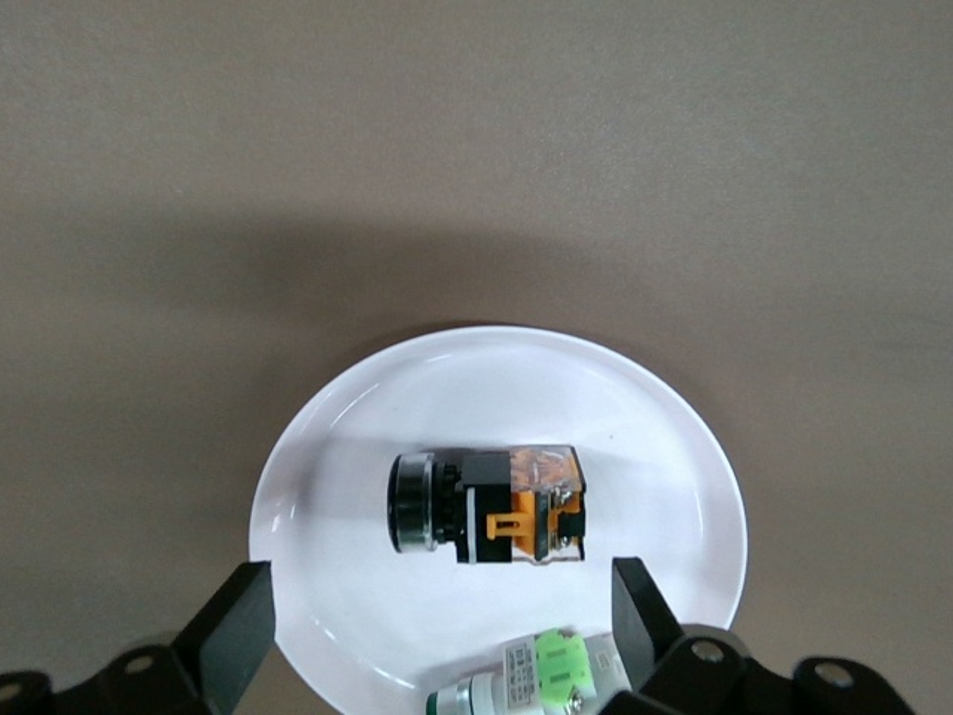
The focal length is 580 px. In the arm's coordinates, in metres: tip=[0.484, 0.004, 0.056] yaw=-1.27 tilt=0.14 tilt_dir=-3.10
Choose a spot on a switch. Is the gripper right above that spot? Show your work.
Switch: pixel (484, 508)
Where the gripper would land: (449, 521)
Gap right in the picture ≈ 0.012 m
Gap up in the picture ≈ 0.005 m
Picture right, in the arm's axes = (cos(yaw), sin(yaw)) = (cos(-1.27), sin(-1.27)) = (0.296, -0.955)
Picture up, in the arm's axes = (-sin(yaw), cos(yaw)) = (0.955, 0.296)
Move = gap right × picture right + gap up × picture up = 0.012 × (0.296, -0.955) + 0.005 × (0.955, 0.296) = (0.008, -0.010) m
Target = tip + move = (0.484, 0.004) + (0.008, -0.010) = (0.492, -0.006) m
Distance to move = √(0.008² + (-0.010)²) = 0.013 m
Lined up (within 0.02 m)? 0.013 < 0.02, so yes
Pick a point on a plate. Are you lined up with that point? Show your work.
Plate: pixel (335, 477)
Where the gripper would land: (449, 521)
Gap right in the picture ≈ -0.046 m
Gap up in the picture ≈ 0.001 m
Picture right, in the arm's axes = (cos(yaw), sin(yaw)) = (cos(-1.27), sin(-1.27)) = (0.296, -0.955)
Picture up, in the arm's axes = (-sin(yaw), cos(yaw)) = (0.955, 0.296)
Move = gap right × picture right + gap up × picture up = -0.046 × (0.296, -0.955) + 0.001 × (0.955, 0.296) = (-0.013, 0.044) m
Target = tip + move = (0.484, 0.004) + (-0.013, 0.044) = (0.471, 0.048) m
Distance to move = √((-0.013)² + 0.044²) = 0.046 m
Lined up (within 0.02 m)? 0.046 ≥ 0.02, so no
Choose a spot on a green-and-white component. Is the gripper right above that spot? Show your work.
Green-and-white component: pixel (544, 675)
Where the gripper would land: (449, 521)
Gap right in the picture ≈ 0.034 m
Gap up in the picture ≈ -0.074 m
Picture right, in the arm's axes = (cos(yaw), sin(yaw)) = (cos(-1.27), sin(-1.27)) = (0.296, -0.955)
Picture up, in the arm's axes = (-sin(yaw), cos(yaw)) = (0.955, 0.296)
Move = gap right × picture right + gap up × picture up = 0.034 × (0.296, -0.955) + (-0.074) × (0.955, 0.296) = (-0.061, -0.054) m
Target = tip + move = (0.484, 0.004) + (-0.061, -0.054) = (0.423, -0.050) m
Distance to move = √((-0.061)² + (-0.054)²) = 0.081 m
Lined up (within 0.02 m)? 0.081 ≥ 0.02, so no
